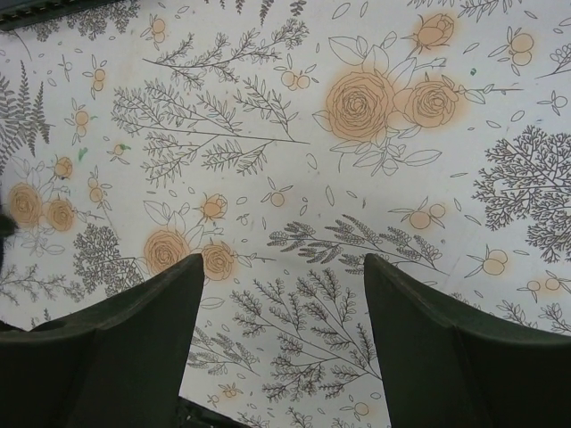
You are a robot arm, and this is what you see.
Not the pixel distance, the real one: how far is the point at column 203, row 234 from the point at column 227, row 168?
roughly 50 mm
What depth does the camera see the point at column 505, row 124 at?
roughly 188 mm
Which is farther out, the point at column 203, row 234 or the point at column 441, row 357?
the point at column 203, row 234
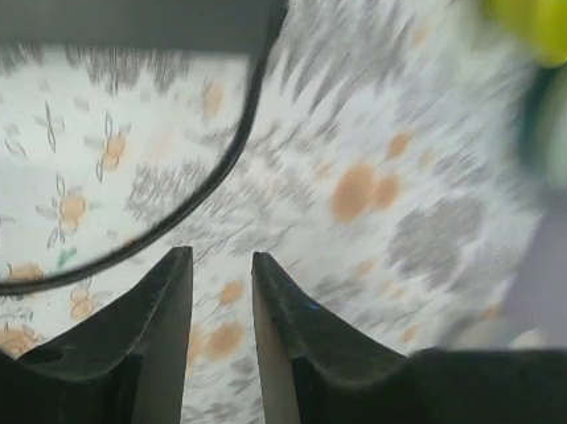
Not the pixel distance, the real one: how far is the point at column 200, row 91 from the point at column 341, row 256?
roughly 183 mm
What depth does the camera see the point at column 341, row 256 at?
roughly 391 mm
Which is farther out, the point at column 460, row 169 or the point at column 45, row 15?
the point at column 460, row 169
